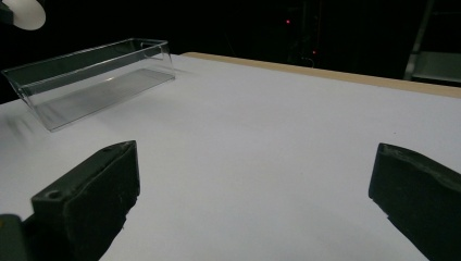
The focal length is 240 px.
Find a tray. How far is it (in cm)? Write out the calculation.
Location: (92, 76)
Edges: (24, 100), (171, 64)
Span in the image = √((171 - 24)² + (100 - 64)²) = 151 px
True span ≈ 25.2 cm
Depth = focal length · true span / span in the image = 240 · 25.2 / 151 = 40.1 cm
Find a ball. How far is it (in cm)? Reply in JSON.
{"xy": [25, 12], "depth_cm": 27.9}
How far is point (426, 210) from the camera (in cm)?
6.8
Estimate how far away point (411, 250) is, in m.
0.161
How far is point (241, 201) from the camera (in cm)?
21.5
